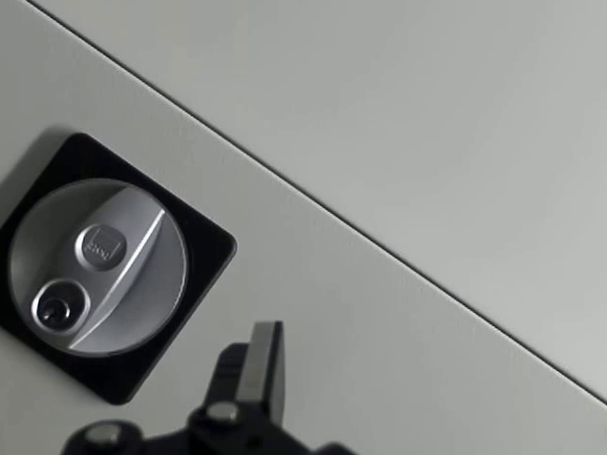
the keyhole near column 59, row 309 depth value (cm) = 27.1
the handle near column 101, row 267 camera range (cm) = 27.5
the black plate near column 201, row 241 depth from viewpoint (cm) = 29.0
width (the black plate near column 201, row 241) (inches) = 3.5
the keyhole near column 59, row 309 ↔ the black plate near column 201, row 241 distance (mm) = 65
